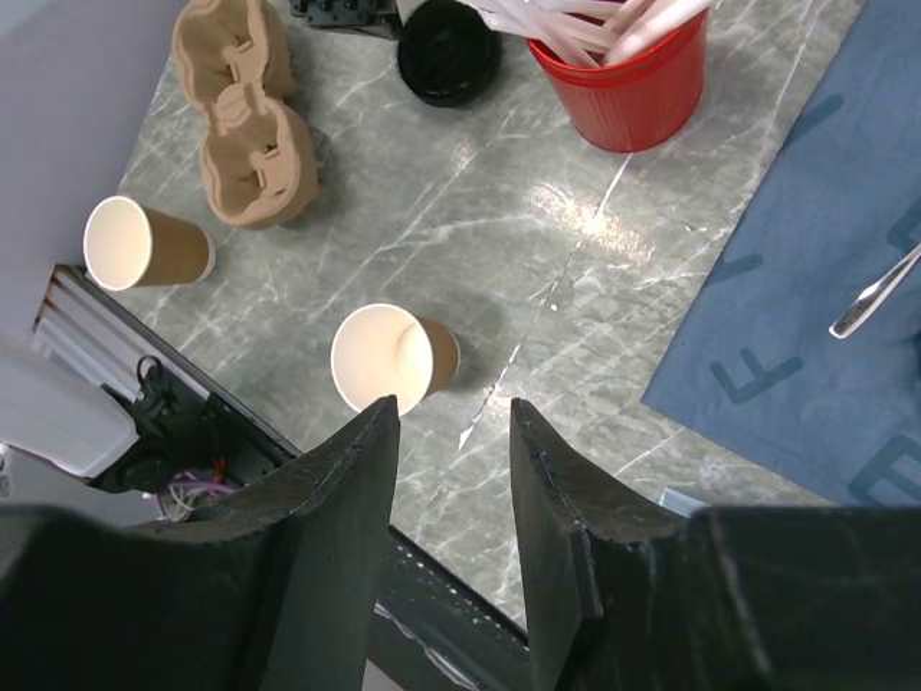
how far forward along the tool axis is the red cup relative to the finger tips Answer: about 10.3 inches
How far is it from the fingertips to the lid? Answer: about 17.1 inches
distance left right from fingers to the red cup? Answer: right by 4.1 inches
